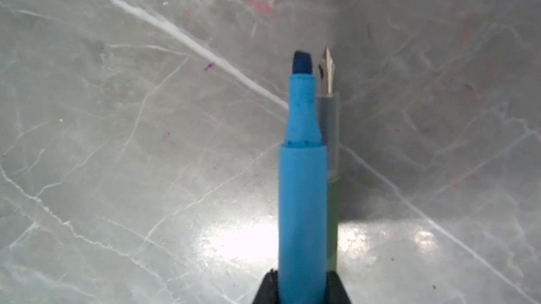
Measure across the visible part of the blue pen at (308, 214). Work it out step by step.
Real size ~ 1.4 cm
Endpoints: (279, 214), (326, 215)
Size in pixels = sqrt((326 - 279)**2 + (215 - 214)**2) = 47 px
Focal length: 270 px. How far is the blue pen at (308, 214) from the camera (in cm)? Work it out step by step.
Distance from the camera = focal length * real size / size in pixels = 270 * 1.4 / 47 = 8.0 cm
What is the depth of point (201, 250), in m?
0.128
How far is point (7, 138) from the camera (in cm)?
13.2
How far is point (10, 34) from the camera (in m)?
0.117
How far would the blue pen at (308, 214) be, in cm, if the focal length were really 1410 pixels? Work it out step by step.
Distance from the camera = focal length * real size / size in pixels = 1410 * 1.4 / 47 = 42.0 cm
